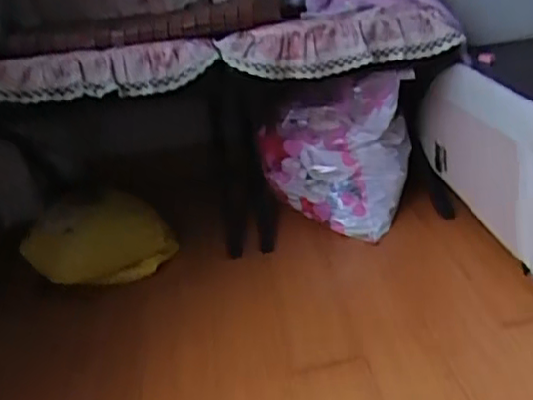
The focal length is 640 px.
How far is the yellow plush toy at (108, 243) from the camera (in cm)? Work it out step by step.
Edges: (23, 256), (169, 226)
Real span: about 31.8 cm
Apparent span = sqrt((169 - 23)^2 + (256 - 226)^2) = 149 px
Depth = focal length * real span / apparent span = 640 * 31.8 / 149 = 136.6 cm
